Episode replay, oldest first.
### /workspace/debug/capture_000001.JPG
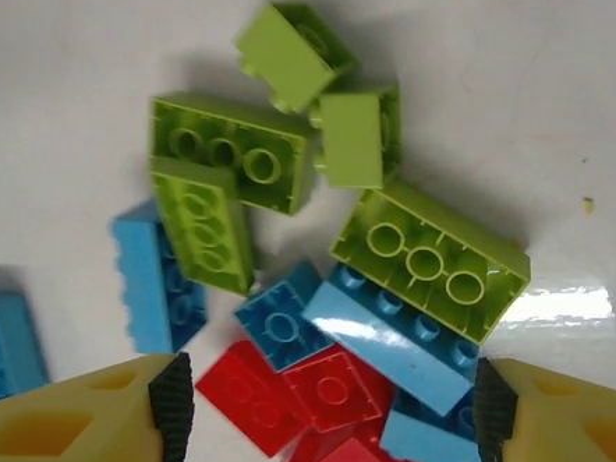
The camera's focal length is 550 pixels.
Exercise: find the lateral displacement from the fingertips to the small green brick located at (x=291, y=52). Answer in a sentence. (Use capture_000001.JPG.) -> In the left-right direction, the small green brick located at (x=291, y=52) is displaced from the claw by 0.5 inches left.
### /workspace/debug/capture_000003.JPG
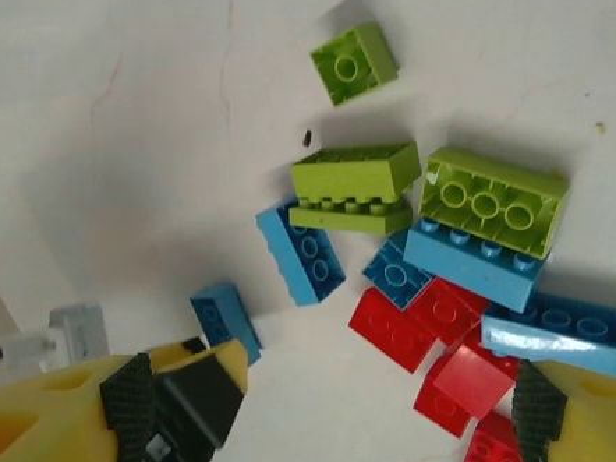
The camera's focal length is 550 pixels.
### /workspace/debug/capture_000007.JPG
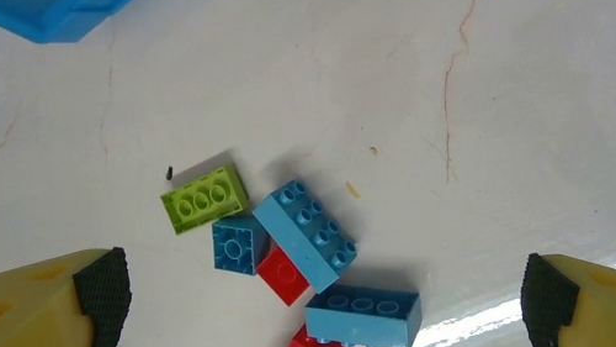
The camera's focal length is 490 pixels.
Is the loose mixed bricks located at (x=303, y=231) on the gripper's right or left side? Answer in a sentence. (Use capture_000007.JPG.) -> To center on the loose mixed bricks located at (x=303, y=231), the arm must translate left.
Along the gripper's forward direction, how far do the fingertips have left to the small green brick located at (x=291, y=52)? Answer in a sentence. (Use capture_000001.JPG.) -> The fingertips would draw level with the small green brick located at (x=291, y=52) after a forward move of 4.2 inches.
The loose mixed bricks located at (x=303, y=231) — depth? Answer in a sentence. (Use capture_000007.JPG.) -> Measured from the camera, the loose mixed bricks located at (x=303, y=231) are 11.3 inches away.
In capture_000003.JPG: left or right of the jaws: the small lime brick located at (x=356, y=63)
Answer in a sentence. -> Compared with the jaws, the small lime brick located at (x=356, y=63) is off to the right.
